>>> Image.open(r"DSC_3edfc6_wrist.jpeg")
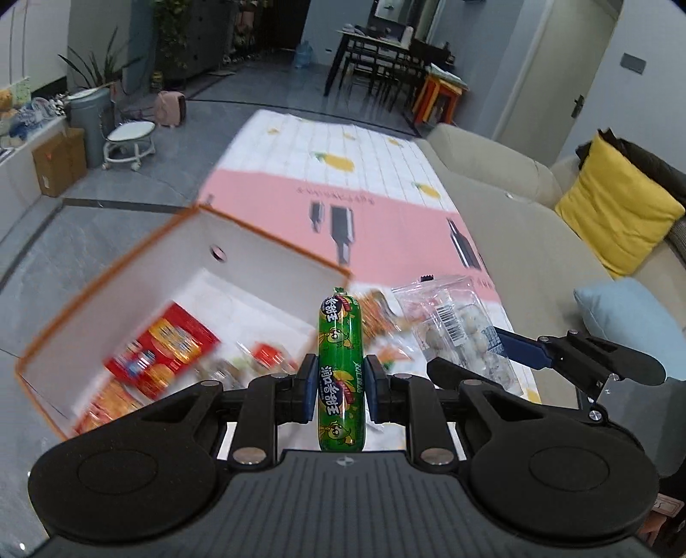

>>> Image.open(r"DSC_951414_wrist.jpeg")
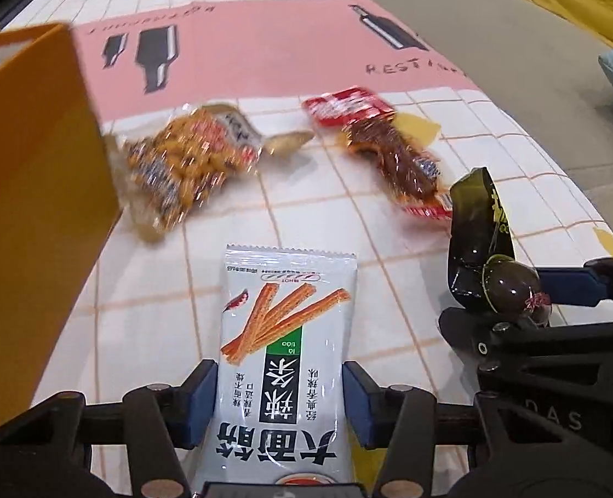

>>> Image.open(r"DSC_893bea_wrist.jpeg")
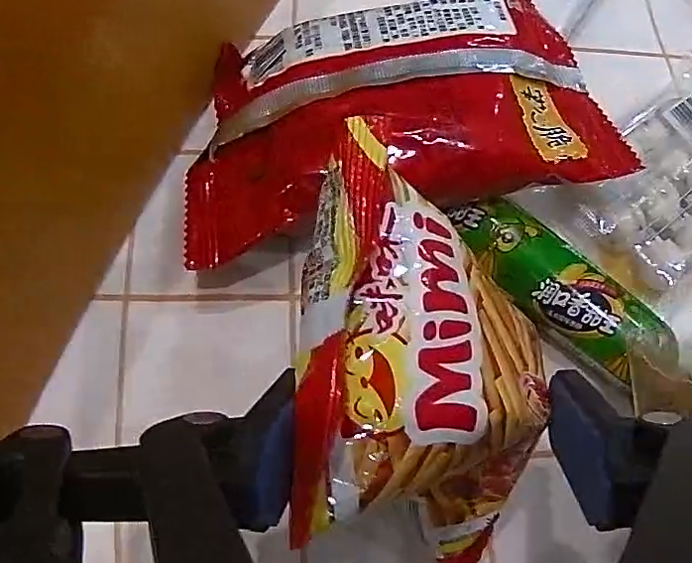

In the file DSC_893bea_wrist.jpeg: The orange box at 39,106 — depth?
Estimated at 14.0 centimeters.

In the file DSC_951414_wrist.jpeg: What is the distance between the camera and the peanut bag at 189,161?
21.6 centimeters from the camera.

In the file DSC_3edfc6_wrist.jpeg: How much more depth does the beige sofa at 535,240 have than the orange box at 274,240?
Around 42.0 centimeters, I think.

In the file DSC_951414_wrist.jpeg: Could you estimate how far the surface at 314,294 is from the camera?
That's 16.1 centimeters.

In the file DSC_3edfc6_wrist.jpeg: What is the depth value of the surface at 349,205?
The surface at 349,205 sits about 63.0 centimeters away.

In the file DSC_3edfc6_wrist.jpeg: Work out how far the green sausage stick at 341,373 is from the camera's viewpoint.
Somewhere near 14.1 centimeters.

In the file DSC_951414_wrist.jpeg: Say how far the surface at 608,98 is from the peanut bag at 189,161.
Around 54.1 centimeters.

